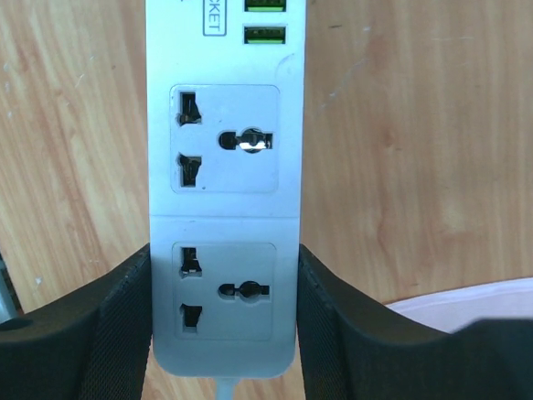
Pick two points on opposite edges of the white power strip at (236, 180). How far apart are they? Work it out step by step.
True size ~ 4.8 cm
Opposite edges: (149, 180), (300, 180)
Size in the image = 300 - 149 = 151 px
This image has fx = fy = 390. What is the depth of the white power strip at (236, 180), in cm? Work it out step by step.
Depth = focal length * true size / size in the image = 390 * 4.8 / 151 = 12.4 cm
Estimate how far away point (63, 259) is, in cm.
26.2
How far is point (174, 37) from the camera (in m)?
0.119
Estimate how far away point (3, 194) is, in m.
0.252
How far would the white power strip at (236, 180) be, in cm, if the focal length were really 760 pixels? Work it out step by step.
Depth = focal length * true size / size in the image = 760 * 4.8 / 151 = 24.2 cm
